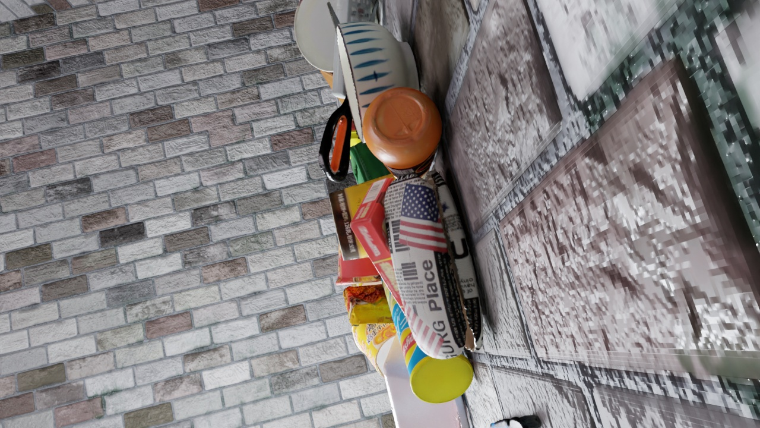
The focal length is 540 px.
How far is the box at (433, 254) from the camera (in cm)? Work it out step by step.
Opposite edges: (415, 173), (448, 358)
Actual size parallel to the image plane ≈ 16.3 cm
Size in the image = √((448 - 415)² + (358 - 173)²) = 188 px
Distance = focal length · actual size / size in the image = 540 · 16.3 / 188 = 46.8 cm
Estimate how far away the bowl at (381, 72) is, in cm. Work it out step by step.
Opposite edges: (342, 23), (363, 141)
Actual size parallel to the image plane ≈ 11.8 cm
Size in the image = √((363 - 342)² + (141 - 23)²) = 120 px
Distance = focal length · actual size / size in the image = 540 · 11.8 / 120 = 53.1 cm
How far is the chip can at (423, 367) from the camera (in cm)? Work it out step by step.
Opposite edges: (384, 290), (473, 372)
Actual size parallel to the image plane ≈ 15.2 cm
Size in the image = √((473 - 384)² + (372 - 290)²) = 121 px
Distance = focal length · actual size / size in the image = 540 · 15.2 / 121 = 67.8 cm
